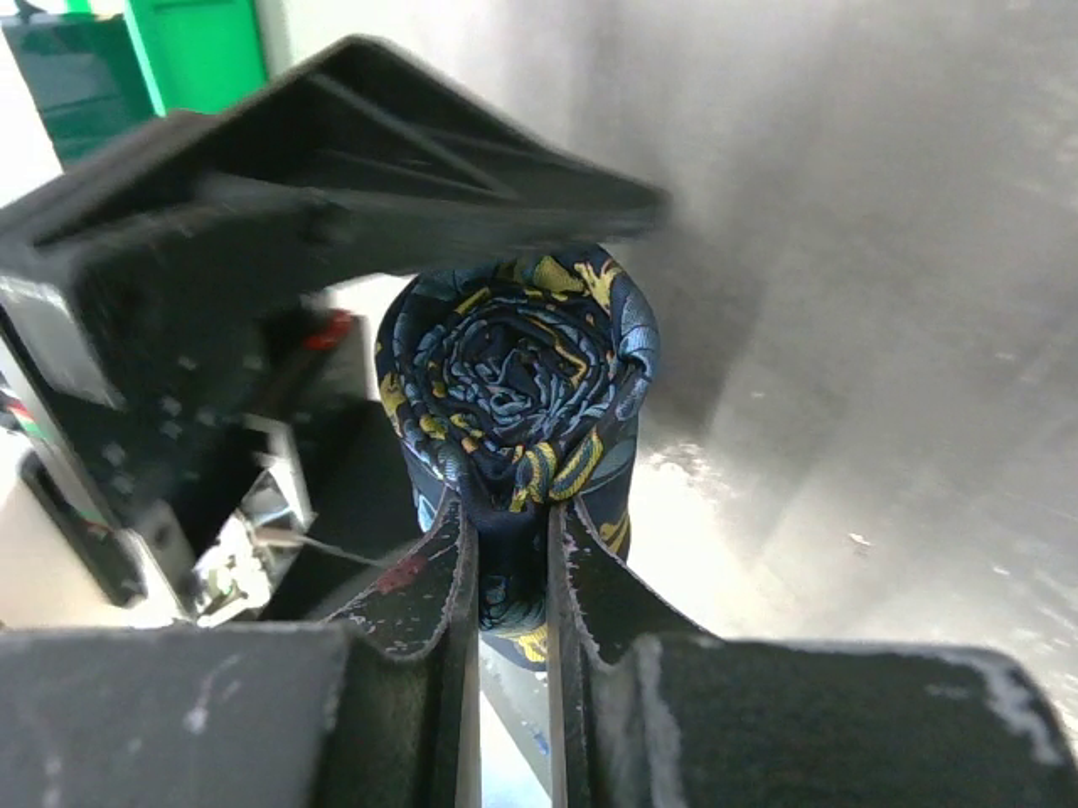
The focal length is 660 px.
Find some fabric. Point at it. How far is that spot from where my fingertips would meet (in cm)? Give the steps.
Where the fingertips would meet: pixel (522, 499), depth ≈ 14.9 cm
Fabric: pixel (517, 366), depth ≈ 14.8 cm
Forward = object depth - fingertip depth = 14.8 - 14.9 = -0.1 cm
Right of the fingertips ≈ -0.1 cm
Down from the fingertips ≈ -3.0 cm
Straight-line distance = sqrt(forward^2 + right^2 + down^2) = sqrt((-0.1)^2 + (-0.1)^2 + (-3.0)^2) = 3.0 cm
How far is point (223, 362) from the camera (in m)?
0.138
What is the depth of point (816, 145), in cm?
11.9
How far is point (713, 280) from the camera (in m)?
0.152
